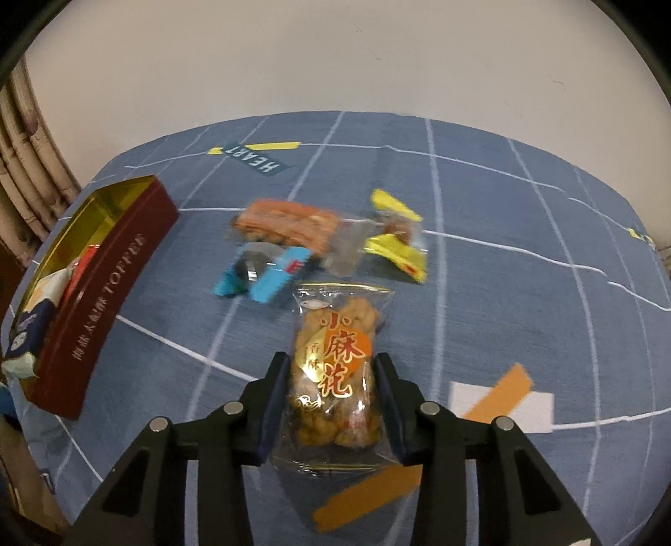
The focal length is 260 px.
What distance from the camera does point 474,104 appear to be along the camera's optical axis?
0.249m

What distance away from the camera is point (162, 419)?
6.3 centimetres

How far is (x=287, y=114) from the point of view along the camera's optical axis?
1.104ft

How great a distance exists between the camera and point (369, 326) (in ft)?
0.394

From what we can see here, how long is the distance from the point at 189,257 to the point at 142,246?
54mm

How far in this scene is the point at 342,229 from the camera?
0.169 meters

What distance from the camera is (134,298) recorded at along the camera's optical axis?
16.9cm

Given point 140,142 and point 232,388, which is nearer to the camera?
point 232,388

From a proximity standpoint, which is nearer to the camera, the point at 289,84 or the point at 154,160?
the point at 289,84

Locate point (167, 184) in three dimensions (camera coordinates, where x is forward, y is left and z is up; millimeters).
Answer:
(269, 215, 140)

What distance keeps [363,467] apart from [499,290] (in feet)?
0.435

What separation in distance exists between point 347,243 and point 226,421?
12.9 cm

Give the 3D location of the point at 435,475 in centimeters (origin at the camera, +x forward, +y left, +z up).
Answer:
(4.8, -2.6, -4.6)

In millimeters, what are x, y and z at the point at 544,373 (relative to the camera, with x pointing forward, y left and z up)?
(108, -127, -49)

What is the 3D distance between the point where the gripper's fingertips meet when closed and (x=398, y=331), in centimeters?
3.9

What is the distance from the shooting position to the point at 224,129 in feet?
1.123

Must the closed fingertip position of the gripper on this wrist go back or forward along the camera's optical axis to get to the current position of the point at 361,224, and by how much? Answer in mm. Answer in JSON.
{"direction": "forward", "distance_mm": 52}

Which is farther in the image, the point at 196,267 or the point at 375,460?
the point at 196,267

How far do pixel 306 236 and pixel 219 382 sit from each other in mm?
101

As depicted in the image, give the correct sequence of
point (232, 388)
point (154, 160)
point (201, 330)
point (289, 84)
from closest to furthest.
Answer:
1. point (232, 388)
2. point (201, 330)
3. point (289, 84)
4. point (154, 160)

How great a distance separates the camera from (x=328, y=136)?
27.4 centimetres

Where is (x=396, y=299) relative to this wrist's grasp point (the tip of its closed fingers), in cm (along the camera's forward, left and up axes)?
(1.8, -3.8, 3.2)

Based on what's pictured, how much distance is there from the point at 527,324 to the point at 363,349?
11.2cm

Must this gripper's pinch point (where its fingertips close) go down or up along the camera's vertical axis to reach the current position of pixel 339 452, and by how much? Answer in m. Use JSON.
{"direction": "down", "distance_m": 0.029}

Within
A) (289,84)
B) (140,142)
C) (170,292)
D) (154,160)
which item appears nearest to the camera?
(170,292)

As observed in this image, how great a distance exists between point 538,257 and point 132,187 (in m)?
0.392

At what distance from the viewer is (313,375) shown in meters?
0.101
